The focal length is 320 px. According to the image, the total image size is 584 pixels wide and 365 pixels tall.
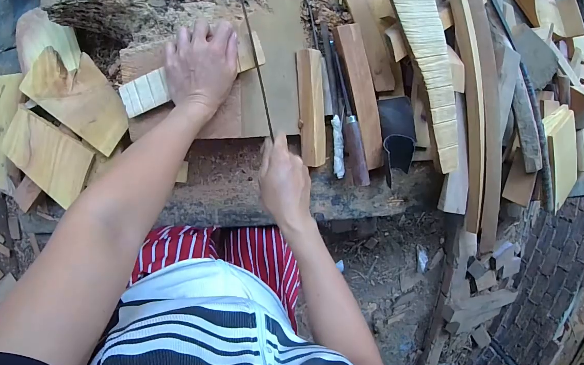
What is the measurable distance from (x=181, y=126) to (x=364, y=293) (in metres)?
1.40

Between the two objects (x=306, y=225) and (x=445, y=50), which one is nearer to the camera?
(x=306, y=225)

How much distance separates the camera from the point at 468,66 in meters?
0.55

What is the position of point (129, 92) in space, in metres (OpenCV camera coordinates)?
(-0.220, -0.129, 0.386)

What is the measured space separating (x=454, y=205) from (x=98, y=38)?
0.82 metres

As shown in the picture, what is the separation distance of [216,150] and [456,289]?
153.0 centimetres

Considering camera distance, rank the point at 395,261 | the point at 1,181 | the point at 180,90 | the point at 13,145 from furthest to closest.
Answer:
the point at 395,261 > the point at 1,181 > the point at 13,145 > the point at 180,90

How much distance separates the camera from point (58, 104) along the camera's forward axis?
44.6cm

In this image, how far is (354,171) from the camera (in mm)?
605

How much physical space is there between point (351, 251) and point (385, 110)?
92.4 centimetres

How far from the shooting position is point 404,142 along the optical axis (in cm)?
62.2

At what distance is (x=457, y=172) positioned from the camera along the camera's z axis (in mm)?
619

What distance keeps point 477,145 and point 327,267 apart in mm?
452

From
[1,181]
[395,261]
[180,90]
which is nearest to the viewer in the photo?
[180,90]

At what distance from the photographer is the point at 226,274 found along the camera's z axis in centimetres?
38.3

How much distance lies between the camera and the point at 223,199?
0.63 metres

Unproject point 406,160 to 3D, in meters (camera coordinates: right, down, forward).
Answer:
(0.247, -0.048, 0.647)

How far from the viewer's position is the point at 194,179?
1.989 ft

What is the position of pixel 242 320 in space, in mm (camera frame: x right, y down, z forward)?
(-35, 106, 225)

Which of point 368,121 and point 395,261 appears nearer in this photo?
point 368,121

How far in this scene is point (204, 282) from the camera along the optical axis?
0.36 metres

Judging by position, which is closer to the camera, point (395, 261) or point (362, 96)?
point (362, 96)

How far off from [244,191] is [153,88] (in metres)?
0.30
